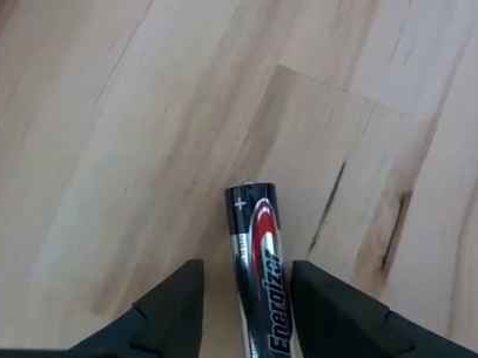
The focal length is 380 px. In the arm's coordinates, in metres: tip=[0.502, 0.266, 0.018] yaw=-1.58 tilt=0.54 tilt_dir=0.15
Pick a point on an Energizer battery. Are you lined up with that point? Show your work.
Energizer battery: at (260, 276)
Going straight down, the gripper lands at: (250, 281)
Gap right in the picture ≈ 0.002 m
Gap up in the picture ≈ 0.001 m
Picture right, in the arm's axes = (cos(yaw), sin(yaw)) = (cos(-1.58), sin(-1.58)) = (-0.009, -1.000)
Picture up, in the arm's axes = (-sin(yaw), cos(yaw)) = (1.000, -0.009)
Move = gap right × picture right + gap up × picture up = 0.002 × (-0.009, -1.000) + 0.001 × (1.000, -0.009) = (0.001, -0.002) m
Goal = tip + move = (0.502, 0.266) + (0.001, -0.002) = (0.503, 0.264) m
Length of the move = √(0.001² + (-0.002)²) = 0.002 m
Lined up (within 0.02 m)? 0.002 < 0.02, so yes
